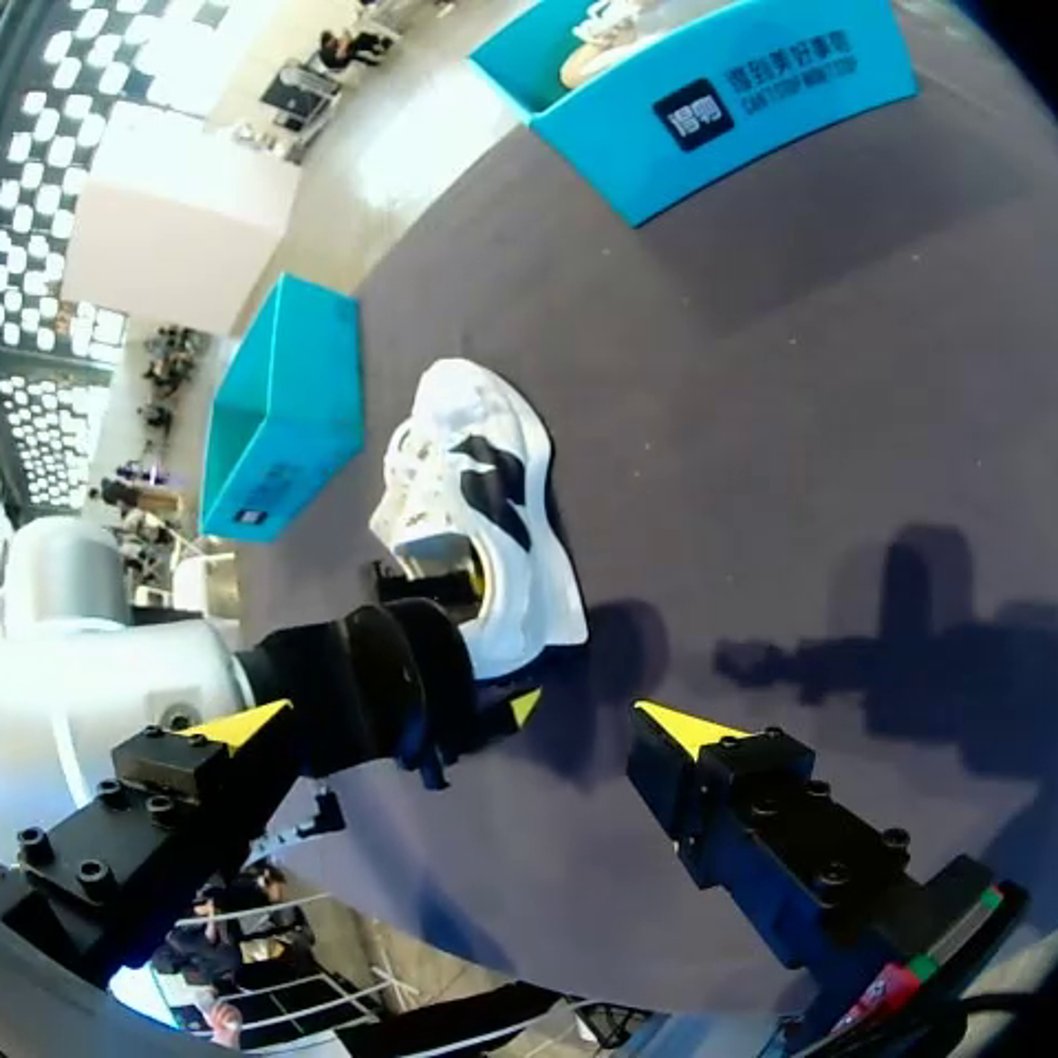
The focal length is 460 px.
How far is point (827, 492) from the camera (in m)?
0.210
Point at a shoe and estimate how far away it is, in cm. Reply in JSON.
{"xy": [470, 452], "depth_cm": 34.1}
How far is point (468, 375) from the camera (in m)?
0.378
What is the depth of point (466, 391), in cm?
36.8
